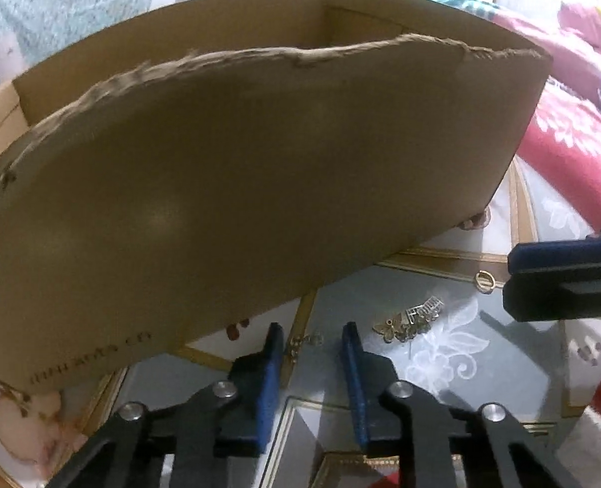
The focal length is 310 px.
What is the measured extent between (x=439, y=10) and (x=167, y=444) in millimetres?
245

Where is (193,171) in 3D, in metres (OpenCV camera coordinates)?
(-0.025, -0.017, 0.068)

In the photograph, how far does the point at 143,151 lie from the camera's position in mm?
58

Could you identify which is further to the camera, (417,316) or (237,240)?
(417,316)

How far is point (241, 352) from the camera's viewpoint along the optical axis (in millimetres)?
127

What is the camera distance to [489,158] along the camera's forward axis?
5.03 inches

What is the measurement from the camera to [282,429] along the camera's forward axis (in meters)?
0.10

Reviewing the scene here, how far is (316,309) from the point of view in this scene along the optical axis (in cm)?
14.0

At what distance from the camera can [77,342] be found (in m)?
0.09

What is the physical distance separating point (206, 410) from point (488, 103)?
141mm

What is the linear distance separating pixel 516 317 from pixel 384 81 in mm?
90

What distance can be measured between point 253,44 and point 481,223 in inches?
9.35

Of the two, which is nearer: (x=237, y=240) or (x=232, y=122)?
(x=232, y=122)

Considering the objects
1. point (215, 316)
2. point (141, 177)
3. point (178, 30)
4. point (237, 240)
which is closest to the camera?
point (141, 177)

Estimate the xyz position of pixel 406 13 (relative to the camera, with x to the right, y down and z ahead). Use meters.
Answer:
(0.071, -0.162, 0.161)

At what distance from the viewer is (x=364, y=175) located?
0.10 metres

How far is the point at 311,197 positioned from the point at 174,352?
0.307ft

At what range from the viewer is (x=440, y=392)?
0.11m

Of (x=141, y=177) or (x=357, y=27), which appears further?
(x=357, y=27)

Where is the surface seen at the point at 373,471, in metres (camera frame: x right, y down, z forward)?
(0.027, 0.087, 0.092)

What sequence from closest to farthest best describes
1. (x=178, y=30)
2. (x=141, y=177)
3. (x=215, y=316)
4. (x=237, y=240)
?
(x=141, y=177), (x=237, y=240), (x=215, y=316), (x=178, y=30)

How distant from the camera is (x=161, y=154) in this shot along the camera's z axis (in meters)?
0.06

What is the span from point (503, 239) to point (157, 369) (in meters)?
0.21
